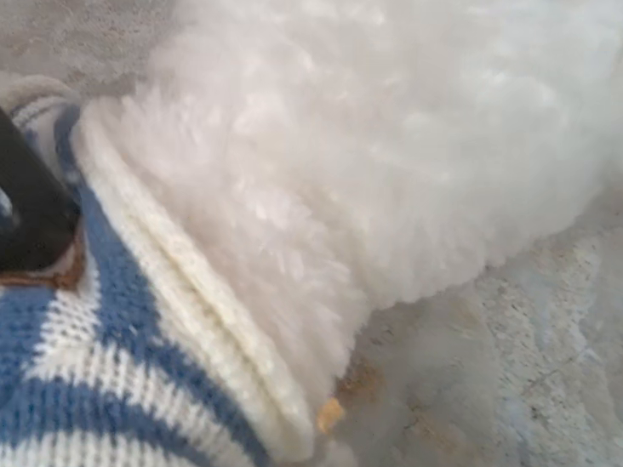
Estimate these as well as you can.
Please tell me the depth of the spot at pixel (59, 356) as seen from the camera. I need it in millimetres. 86 mm
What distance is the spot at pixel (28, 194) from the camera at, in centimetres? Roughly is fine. 10 cm
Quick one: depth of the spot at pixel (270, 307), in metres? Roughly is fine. 0.11 m
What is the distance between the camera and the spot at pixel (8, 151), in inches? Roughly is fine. 4 in
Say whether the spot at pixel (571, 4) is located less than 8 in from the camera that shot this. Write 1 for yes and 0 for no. 1
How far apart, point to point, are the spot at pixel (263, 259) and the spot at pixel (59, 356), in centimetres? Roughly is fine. 4 cm
